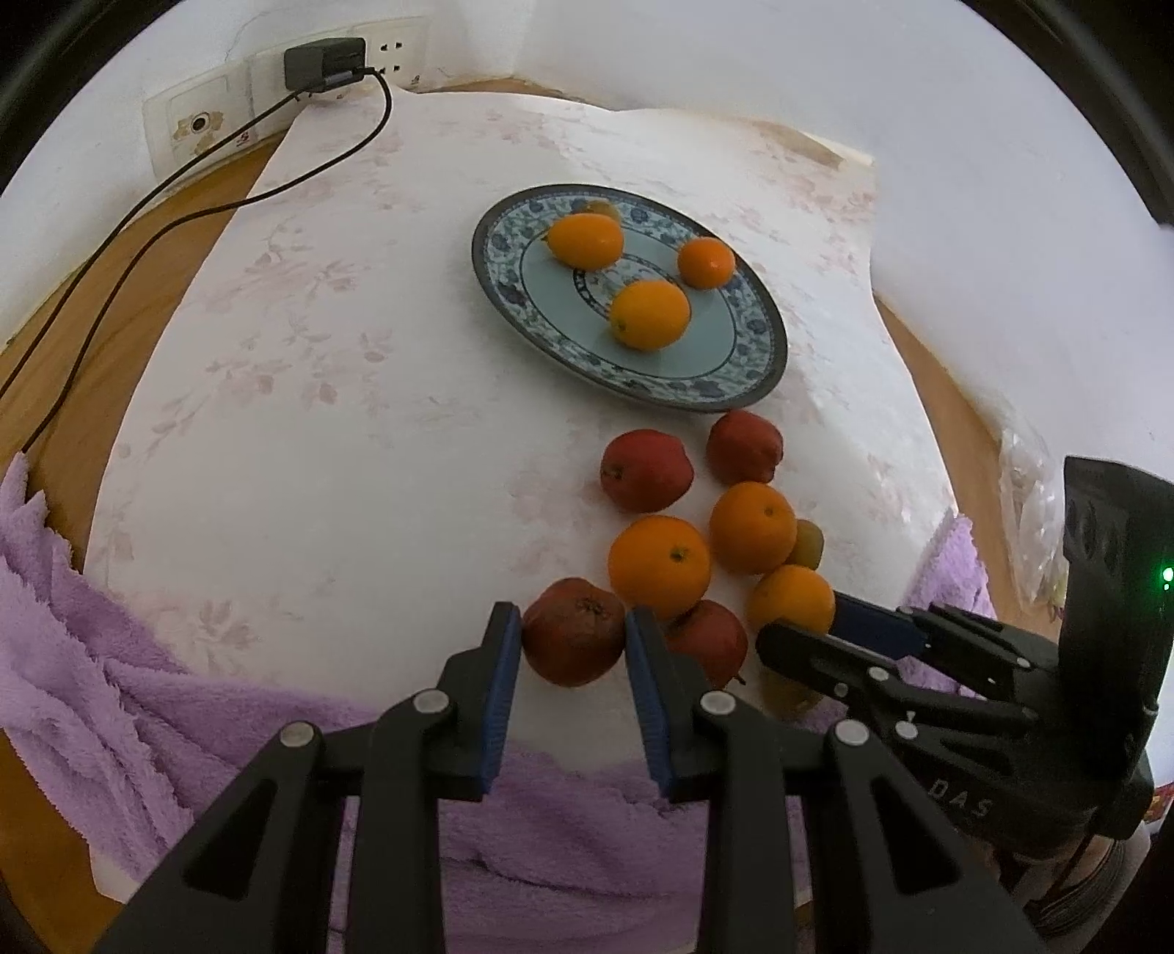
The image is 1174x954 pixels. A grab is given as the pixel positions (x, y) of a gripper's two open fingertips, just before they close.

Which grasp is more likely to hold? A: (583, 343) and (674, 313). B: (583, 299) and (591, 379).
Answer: A

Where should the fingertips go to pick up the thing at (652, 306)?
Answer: [[591, 297], [693, 354]]

